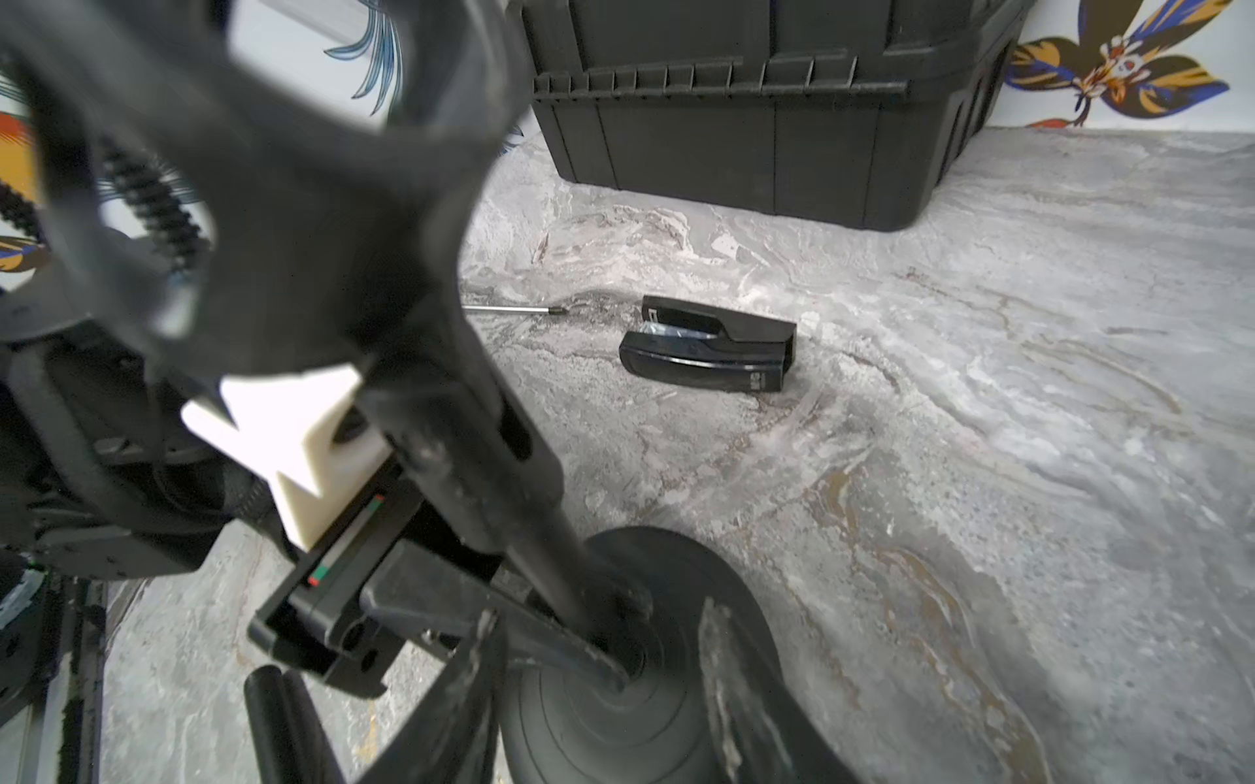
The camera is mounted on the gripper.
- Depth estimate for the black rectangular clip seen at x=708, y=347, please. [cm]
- About 26.4 centimeters.
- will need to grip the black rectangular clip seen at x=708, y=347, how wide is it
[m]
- About 0.049 meters.
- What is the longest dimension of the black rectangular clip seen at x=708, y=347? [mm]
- About 102 millimeters.
